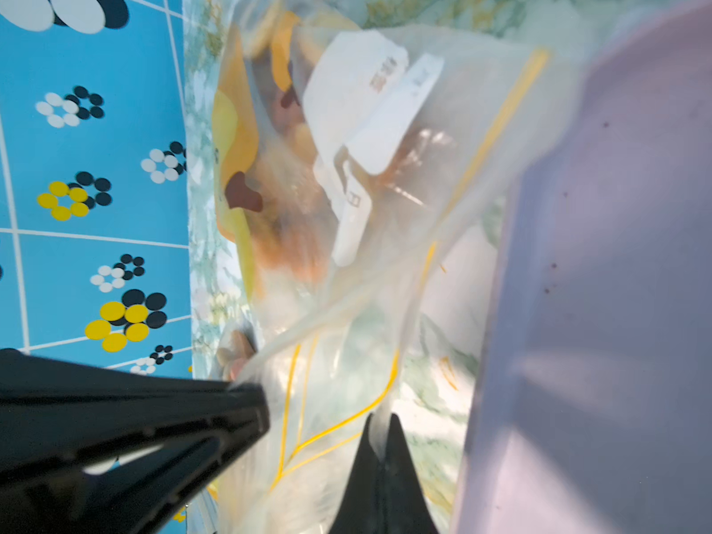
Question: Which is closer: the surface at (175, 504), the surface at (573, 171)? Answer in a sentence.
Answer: The nearer one is the surface at (573, 171).

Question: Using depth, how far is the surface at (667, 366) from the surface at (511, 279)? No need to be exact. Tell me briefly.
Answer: Somewhere around 39 millimetres.

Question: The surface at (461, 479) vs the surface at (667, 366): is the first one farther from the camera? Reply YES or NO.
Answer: YES

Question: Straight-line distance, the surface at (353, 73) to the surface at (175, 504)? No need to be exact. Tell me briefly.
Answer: Roughly 138 millimetres in a straight line.

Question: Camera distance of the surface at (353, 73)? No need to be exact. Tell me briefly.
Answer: Estimated at 92 millimetres.

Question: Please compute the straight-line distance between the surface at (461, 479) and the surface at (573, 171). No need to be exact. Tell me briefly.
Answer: Somewhere around 105 millimetres.

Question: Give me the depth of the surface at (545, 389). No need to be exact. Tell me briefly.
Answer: 86 millimetres.

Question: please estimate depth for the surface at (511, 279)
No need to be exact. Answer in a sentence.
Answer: It's about 91 millimetres away.

